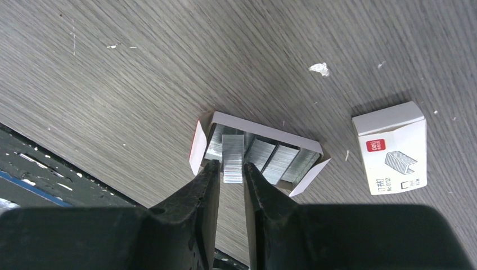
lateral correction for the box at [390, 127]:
Right
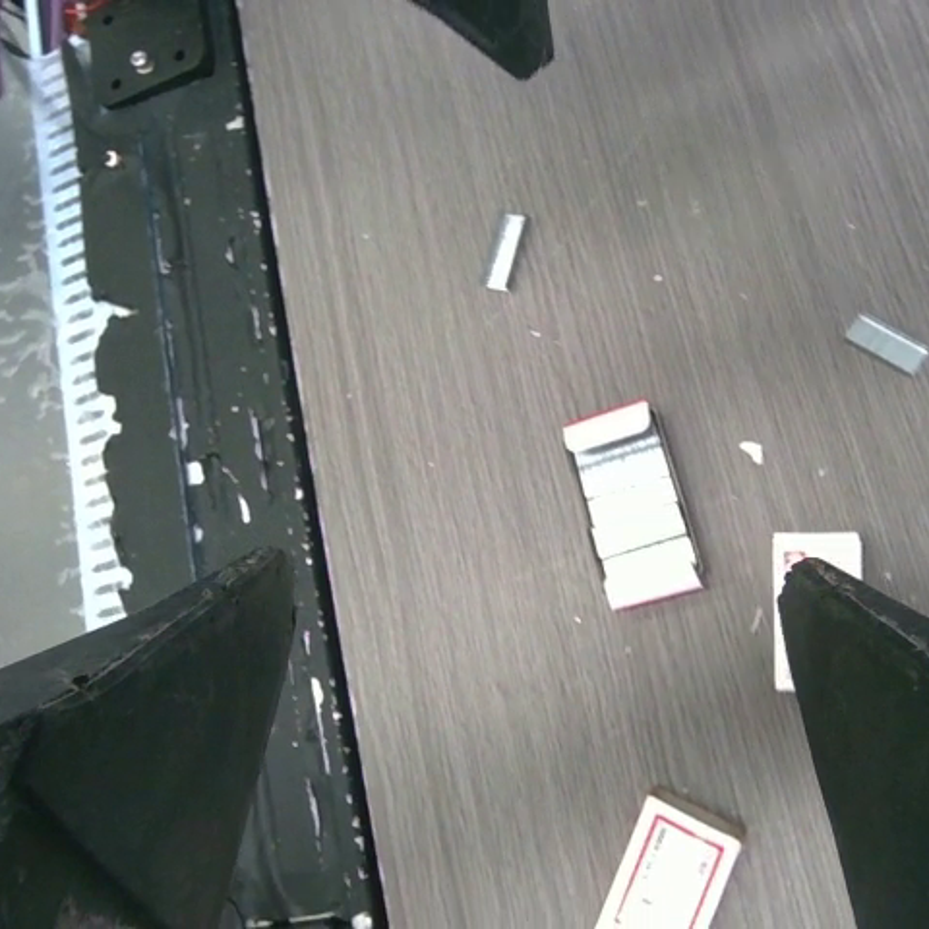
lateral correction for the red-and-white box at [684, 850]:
Right
